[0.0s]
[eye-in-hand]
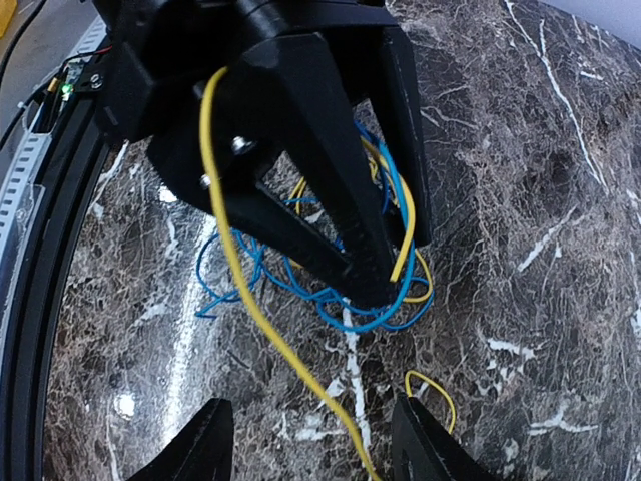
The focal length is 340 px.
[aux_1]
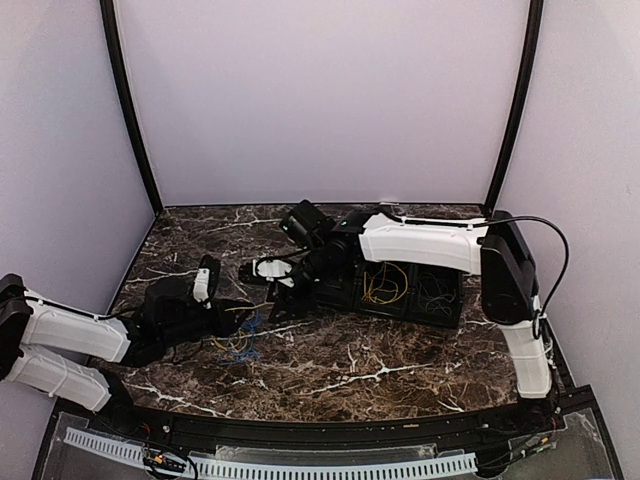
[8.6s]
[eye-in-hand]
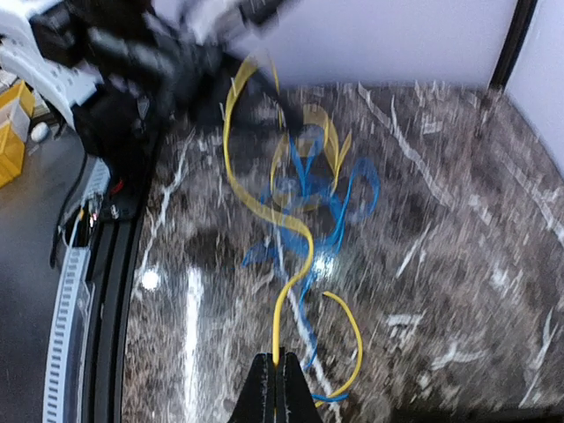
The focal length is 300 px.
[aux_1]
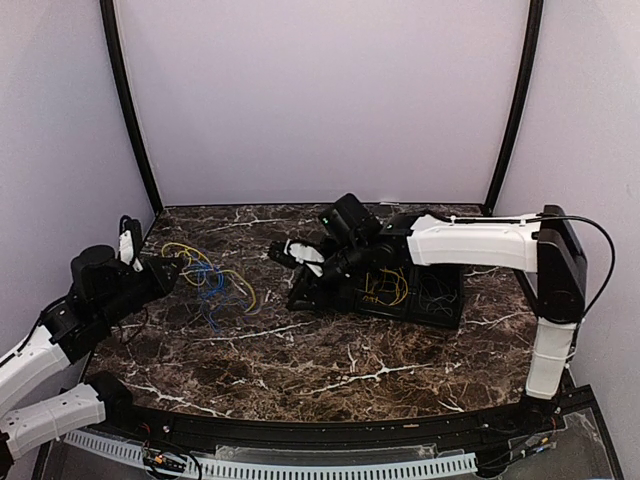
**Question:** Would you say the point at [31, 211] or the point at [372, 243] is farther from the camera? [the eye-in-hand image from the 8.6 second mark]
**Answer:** The point at [31, 211]

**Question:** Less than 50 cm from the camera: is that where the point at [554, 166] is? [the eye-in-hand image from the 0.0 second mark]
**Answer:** Yes

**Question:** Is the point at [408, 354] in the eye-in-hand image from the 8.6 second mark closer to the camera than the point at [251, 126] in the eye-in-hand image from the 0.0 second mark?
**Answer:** No

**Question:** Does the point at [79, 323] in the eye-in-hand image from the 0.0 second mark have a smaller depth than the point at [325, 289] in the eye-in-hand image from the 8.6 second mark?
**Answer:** Yes

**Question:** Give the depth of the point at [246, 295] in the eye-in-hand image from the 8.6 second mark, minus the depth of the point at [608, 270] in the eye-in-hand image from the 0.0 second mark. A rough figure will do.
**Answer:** 12 cm

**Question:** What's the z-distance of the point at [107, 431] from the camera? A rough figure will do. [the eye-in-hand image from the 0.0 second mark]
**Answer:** 18 cm

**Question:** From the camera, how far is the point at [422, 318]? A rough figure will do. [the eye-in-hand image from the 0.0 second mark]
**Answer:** 20 cm

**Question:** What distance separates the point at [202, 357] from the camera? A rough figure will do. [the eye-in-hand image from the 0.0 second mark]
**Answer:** 20 cm

